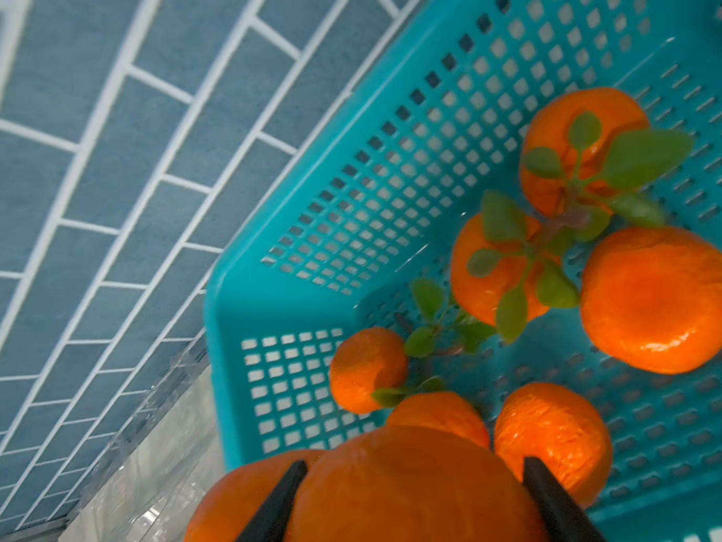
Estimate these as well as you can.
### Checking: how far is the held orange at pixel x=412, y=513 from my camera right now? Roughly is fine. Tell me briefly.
I'd estimate 7 centimeters.

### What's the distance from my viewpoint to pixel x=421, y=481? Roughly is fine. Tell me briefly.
Maybe 7 centimeters.

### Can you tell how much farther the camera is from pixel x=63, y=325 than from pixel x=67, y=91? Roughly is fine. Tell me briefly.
Pixel x=63, y=325 is 16 centimeters farther back.

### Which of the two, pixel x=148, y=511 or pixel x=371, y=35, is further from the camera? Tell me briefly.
It would be pixel x=148, y=511.

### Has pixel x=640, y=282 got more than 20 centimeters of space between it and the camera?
nope

